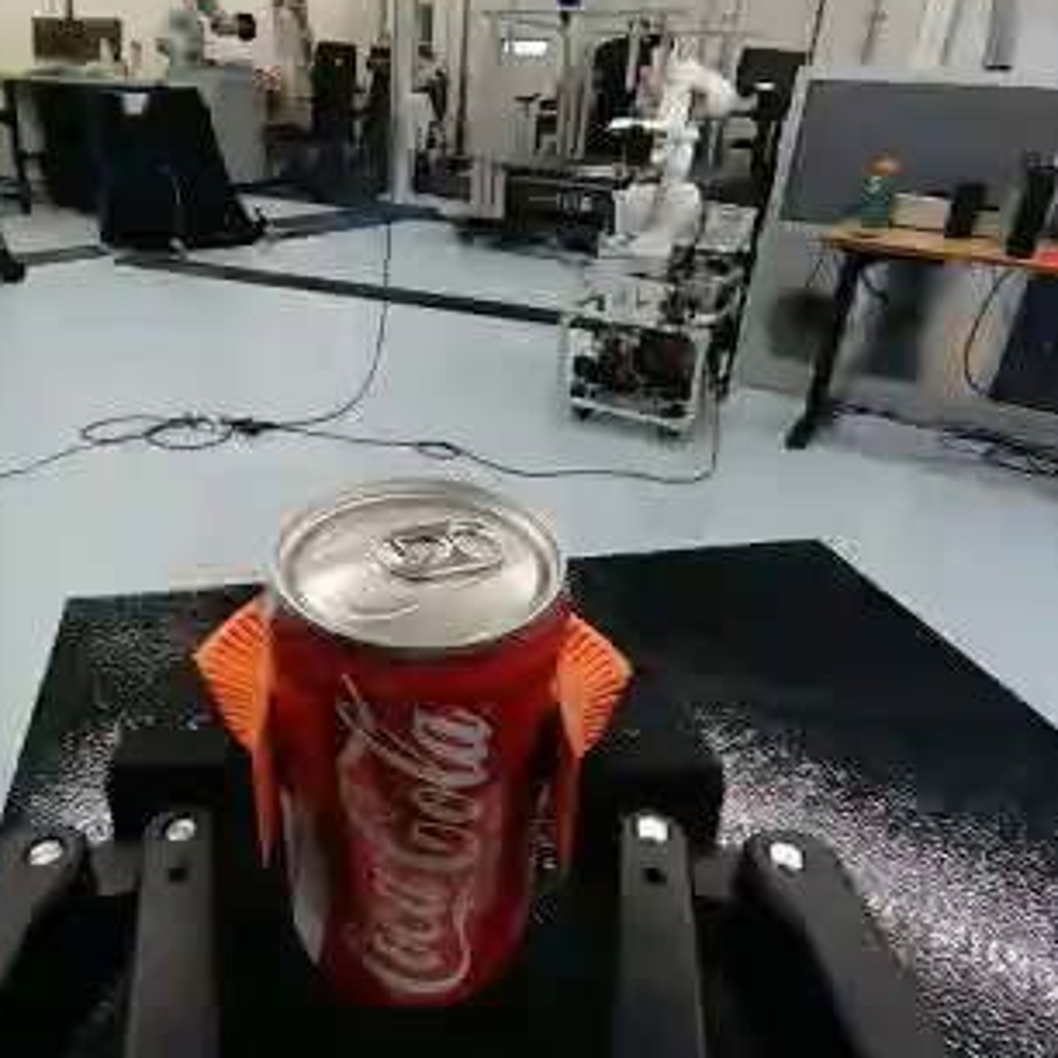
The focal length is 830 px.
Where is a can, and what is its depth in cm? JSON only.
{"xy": [427, 866], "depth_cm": 16.3}
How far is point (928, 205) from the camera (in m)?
2.676
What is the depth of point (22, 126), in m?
6.658
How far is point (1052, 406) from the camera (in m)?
2.915
